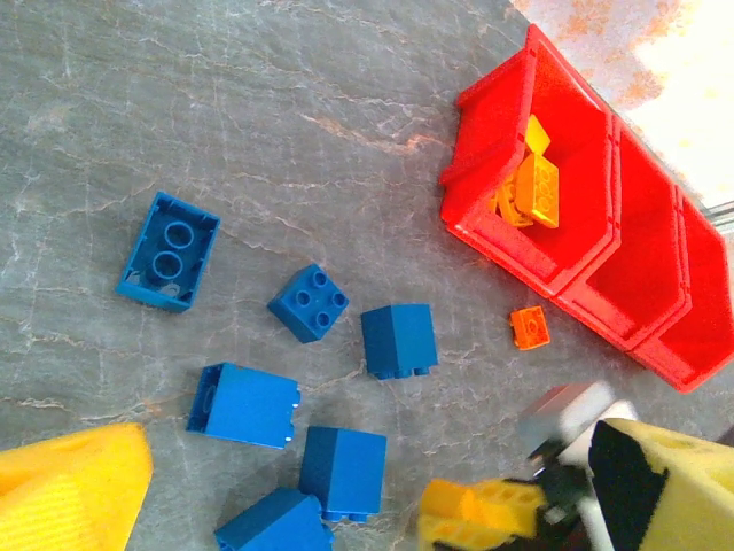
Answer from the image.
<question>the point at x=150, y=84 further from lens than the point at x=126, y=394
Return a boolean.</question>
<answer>True</answer>
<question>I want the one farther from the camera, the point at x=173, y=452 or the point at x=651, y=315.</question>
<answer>The point at x=651, y=315.</answer>
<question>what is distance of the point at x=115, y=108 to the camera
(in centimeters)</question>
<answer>23.0cm.</answer>
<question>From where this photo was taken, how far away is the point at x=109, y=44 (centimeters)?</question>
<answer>23.6cm.</answer>
